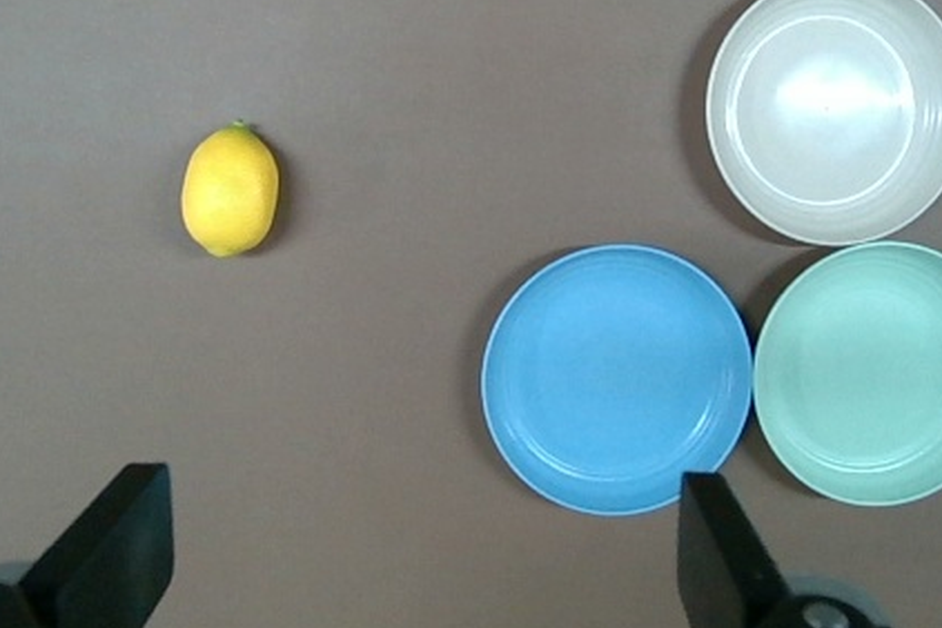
**How far do I shift left or right to line up with the lemon at 230,183?
(a) right: 15.3 cm (b) left: 15.3 cm**
b

**According to the camera on the gripper, do we move up or down to point at the lemon at 230,183?
(a) down (b) up**
b

